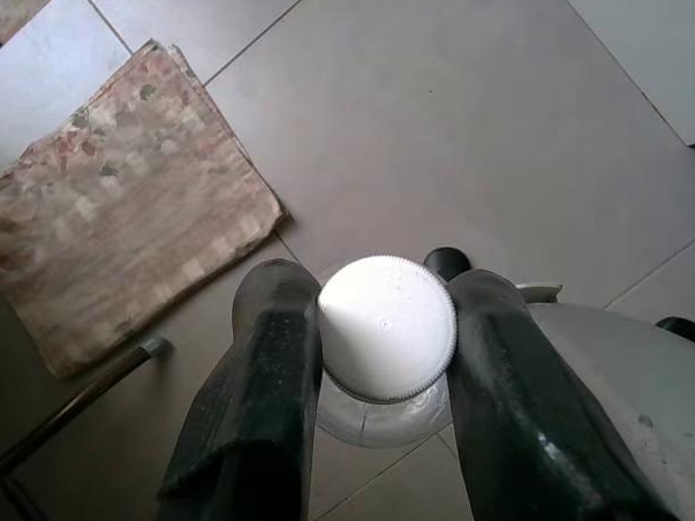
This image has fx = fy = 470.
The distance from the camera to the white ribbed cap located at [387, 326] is 0.084 m.
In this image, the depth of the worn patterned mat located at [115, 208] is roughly 0.678 m.
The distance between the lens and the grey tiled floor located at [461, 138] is 0.633 m.
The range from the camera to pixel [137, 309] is 0.679 m.
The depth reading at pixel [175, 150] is 0.665 m.
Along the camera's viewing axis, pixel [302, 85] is 0.648 m out.
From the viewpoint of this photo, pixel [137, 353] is 0.652 m away.
